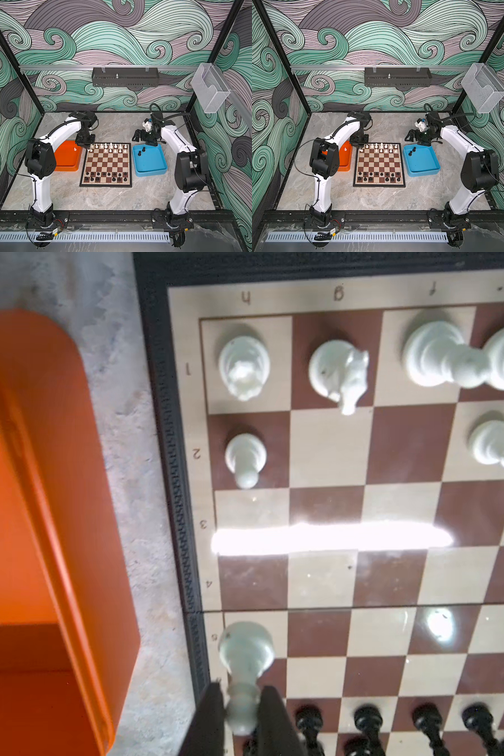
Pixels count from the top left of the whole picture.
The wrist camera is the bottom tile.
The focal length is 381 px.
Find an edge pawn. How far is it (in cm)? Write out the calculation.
Position in the image: (244, 458)
Edge pixels: (230, 469), (266, 449)
Apparent span = sqrt((266 - 230)**2 + (469 - 449)**2) = 41 px
Actual span ~ 1.6 cm
Distance from the camera = focal length * actual span / apparent span = 381 * 1.6 / 41 = 14.9 cm
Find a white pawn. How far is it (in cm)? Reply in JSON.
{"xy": [244, 660], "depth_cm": 10.1}
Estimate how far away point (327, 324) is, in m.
0.131
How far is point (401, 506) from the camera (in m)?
0.160
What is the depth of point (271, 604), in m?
0.184
